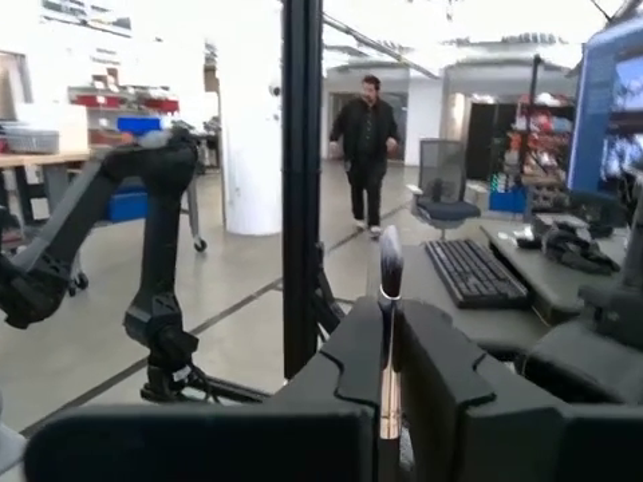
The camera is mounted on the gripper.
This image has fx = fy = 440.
Q1. the depth at the surface at (x=369, y=364)?
A1. I'd say 0.2 feet.

Q2. Would the surface at (x=247, y=236) be more than 7 feet from the camera in this shot?
A2. yep

Q3. How do the surface at (x=393, y=34) and the surface at (x=511, y=111) compare, which is closer to the camera?
A3. the surface at (x=511, y=111)

Q4. Which is nearer to the camera, would you say: the surface at (x=465, y=50) or the surface at (x=635, y=39)?
A4. I'd say the surface at (x=635, y=39).

Q5. In this picture, how far from the camera is the surface at (x=11, y=137)?
A5. Its depth is about 9.6 feet.

Q6. how far apart the surface at (x=369, y=364) and the surface at (x=635, y=39)
A6. 3.7 feet

